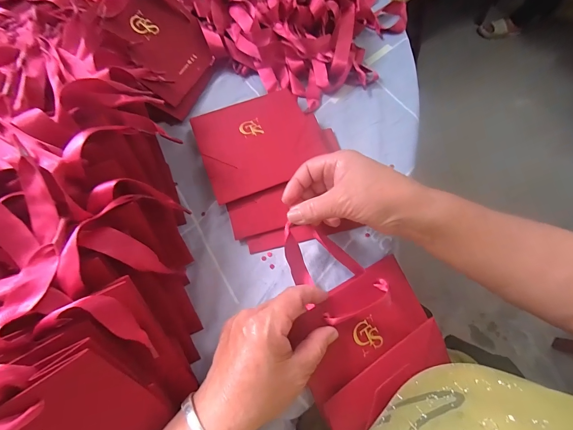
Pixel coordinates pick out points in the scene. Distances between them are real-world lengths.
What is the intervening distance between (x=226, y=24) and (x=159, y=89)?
15.9 cm

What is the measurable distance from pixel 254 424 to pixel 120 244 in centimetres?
16.4

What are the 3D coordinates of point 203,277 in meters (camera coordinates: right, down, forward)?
(-0.087, 0.065, 0.300)

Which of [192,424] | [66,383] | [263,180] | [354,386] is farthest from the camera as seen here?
[263,180]

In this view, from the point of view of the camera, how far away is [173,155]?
366 mm

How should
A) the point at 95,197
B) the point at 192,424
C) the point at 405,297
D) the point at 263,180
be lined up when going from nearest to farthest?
the point at 192,424 → the point at 95,197 → the point at 405,297 → the point at 263,180

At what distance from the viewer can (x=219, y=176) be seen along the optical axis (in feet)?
1.054

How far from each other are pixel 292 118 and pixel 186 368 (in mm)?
298

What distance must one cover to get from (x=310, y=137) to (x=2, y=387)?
0.328 meters

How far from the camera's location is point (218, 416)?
196mm

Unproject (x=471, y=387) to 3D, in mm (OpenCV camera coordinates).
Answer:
(133, 124, 206)

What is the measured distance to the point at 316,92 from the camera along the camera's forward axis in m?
0.410

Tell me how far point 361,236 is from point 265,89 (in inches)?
9.94

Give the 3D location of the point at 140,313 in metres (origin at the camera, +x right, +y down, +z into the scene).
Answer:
(-0.109, 0.074, 0.214)

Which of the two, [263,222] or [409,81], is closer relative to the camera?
[263,222]

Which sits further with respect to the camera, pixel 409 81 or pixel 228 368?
pixel 409 81

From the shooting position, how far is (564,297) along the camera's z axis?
235mm

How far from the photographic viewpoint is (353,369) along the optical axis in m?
0.260

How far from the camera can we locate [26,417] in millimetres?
163

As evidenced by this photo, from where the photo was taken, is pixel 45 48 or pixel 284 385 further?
pixel 45 48

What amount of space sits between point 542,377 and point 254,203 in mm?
1316

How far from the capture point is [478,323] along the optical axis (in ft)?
3.494

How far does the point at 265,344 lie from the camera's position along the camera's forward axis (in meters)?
0.202
